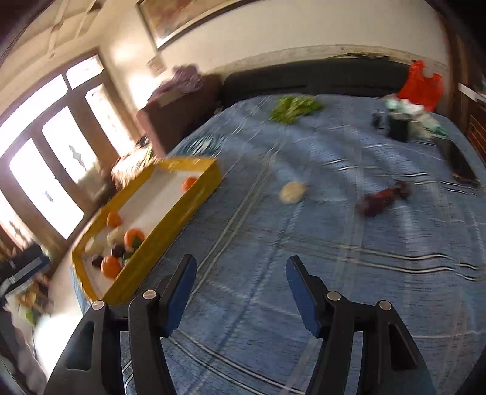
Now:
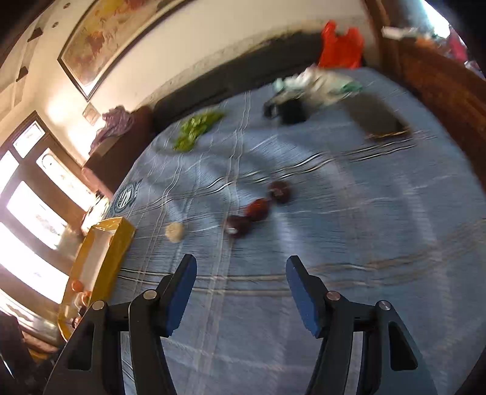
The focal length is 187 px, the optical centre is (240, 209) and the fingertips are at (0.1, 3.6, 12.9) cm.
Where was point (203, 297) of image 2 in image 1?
[333, 263]
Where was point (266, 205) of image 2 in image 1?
[394, 196]
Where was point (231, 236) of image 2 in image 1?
[363, 213]
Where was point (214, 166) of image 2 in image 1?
[333, 147]
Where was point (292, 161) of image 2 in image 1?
[404, 170]
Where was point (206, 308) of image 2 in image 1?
[336, 274]
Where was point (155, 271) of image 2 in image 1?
[261, 225]
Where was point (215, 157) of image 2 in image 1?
[331, 140]
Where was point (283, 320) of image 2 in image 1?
[406, 294]
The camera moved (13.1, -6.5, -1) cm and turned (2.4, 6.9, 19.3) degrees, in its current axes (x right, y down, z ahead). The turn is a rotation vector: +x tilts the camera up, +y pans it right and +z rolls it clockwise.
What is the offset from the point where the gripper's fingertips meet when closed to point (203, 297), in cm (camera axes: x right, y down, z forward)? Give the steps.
Match in image 1: (333, 263)
Lens distortion: too large to triangulate
Depth by eye ≈ 19.0 cm
Right of the camera ≈ -4.1 cm
Down from the camera ≈ 9.8 cm
From the fingertips = (right, down, depth) - fingertips = (-4.1, 9.8, 19.0) - (0.1, 3.6, 12.9) = (-4.2, 6.2, 6.1) cm
Would the fingertips close on that exact spot? no
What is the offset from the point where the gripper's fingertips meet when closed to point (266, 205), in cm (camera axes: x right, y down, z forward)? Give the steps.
Match in image 1: (394, 196)
Lens distortion: too large to triangulate
Depth by eye ≈ 21.4 cm
Right of the camera = (x - centre x) × depth / focal length = (266 - 240) × 21.4 / 187 = 3.0 cm
Down from the camera = (y - centre y) × depth / focal length = (205 - 209) × 21.4 / 187 = -0.5 cm
From the fingertips = (right, down, depth) - fingertips = (3.0, -0.5, 21.4) - (0.1, 3.6, 12.9) = (2.9, -4.1, 8.5) cm
Would the fingertips close on that exact spot? no
